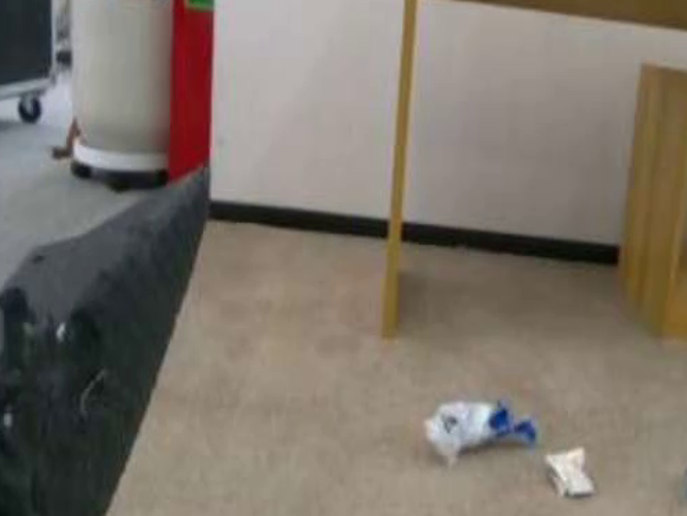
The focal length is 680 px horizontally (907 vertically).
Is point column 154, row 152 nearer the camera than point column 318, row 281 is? Nope.
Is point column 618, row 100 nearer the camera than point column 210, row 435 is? Nope.
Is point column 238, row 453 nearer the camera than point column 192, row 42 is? Yep.
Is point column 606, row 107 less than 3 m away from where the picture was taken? Yep.
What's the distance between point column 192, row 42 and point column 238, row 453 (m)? 1.33
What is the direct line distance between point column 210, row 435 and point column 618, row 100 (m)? 1.43
